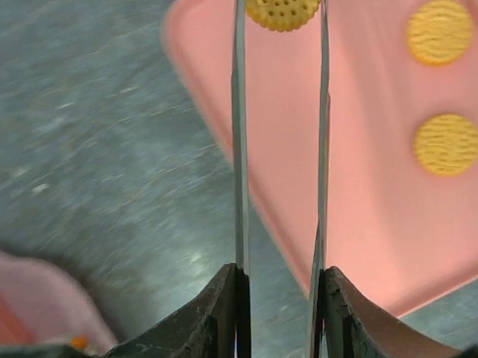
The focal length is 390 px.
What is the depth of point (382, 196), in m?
0.310
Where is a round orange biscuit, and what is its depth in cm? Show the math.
Pixel: (440, 27)
Edges: (407, 32), (472, 32)
Size in the image = 472 - 407 = 65 px
Real size ≈ 4.8 cm
Distance from the camera = focal length * real size / size in the image = 390 * 4.8 / 65 = 28.8 cm
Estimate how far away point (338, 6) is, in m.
0.299
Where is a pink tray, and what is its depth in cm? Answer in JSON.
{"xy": [414, 234], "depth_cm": 31.0}
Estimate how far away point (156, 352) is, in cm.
7.1
